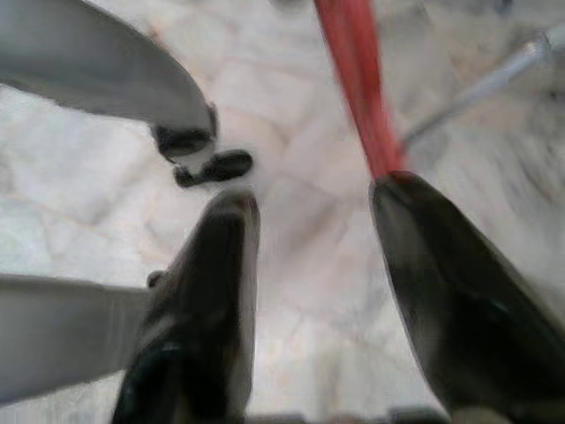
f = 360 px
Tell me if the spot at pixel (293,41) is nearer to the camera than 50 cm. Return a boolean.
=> false
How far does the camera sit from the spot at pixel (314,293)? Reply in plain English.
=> 68.4 cm, roughly.
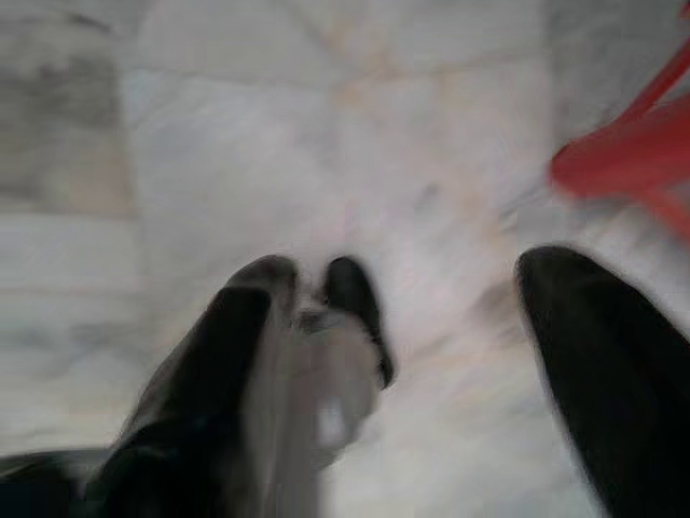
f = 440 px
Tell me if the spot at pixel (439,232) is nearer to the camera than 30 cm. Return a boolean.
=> false
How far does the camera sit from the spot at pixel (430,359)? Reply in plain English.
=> 61.8 cm, roughly.
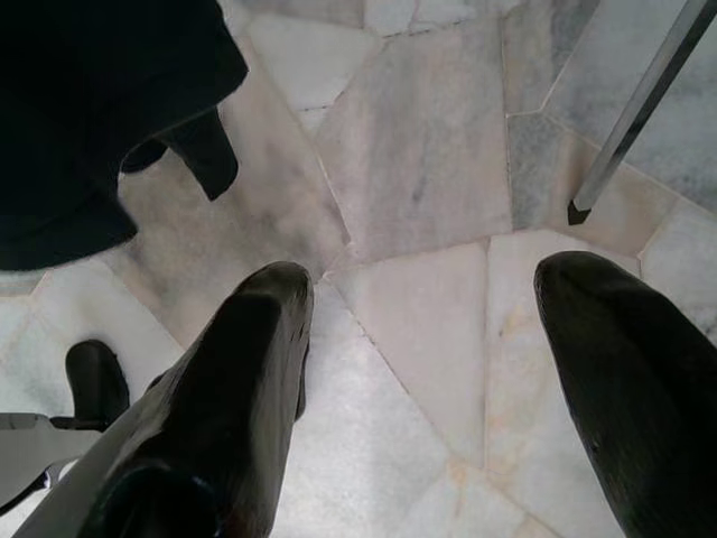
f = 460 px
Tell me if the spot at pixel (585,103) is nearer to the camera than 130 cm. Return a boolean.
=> true
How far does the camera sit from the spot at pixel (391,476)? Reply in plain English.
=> 62.0 cm, roughly.
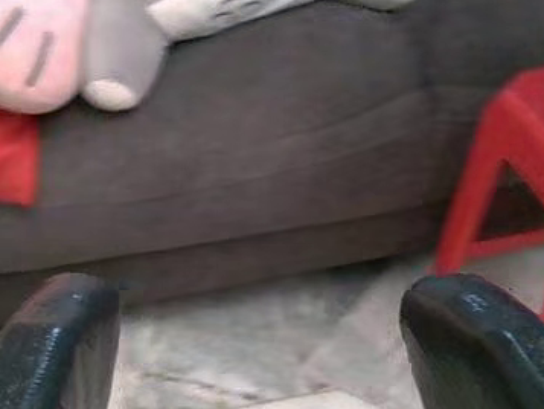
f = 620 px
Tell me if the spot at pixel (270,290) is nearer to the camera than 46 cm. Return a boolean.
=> false
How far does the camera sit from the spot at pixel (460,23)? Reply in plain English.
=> 82.6 cm, roughly.
